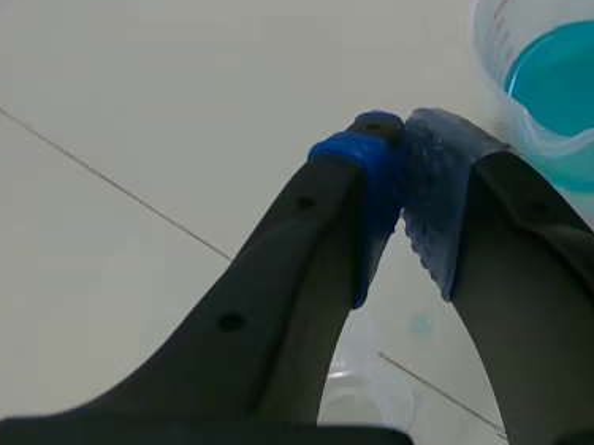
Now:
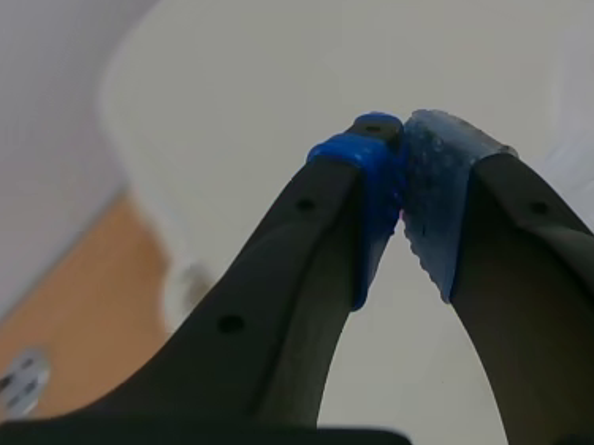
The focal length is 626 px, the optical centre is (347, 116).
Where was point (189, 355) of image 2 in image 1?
on the gripper
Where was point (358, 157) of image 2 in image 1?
on the gripper
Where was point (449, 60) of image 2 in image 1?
[90, 353]
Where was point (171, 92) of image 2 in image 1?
out of view
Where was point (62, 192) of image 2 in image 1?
out of view
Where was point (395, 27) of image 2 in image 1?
[32, 317]
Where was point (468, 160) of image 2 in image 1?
on the gripper
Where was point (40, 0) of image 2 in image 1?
out of view
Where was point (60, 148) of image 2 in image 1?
out of view
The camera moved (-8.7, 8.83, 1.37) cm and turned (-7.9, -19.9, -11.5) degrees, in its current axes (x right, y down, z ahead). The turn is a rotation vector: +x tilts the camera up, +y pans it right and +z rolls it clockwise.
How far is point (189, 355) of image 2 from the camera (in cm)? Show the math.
In image 1: it moves with the camera, so can't triangulate
Depth by eye ≈ 6.3 cm
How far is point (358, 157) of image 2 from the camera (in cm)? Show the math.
In image 1: it moves with the camera, so can't triangulate
Depth by eye ≈ 10.7 cm
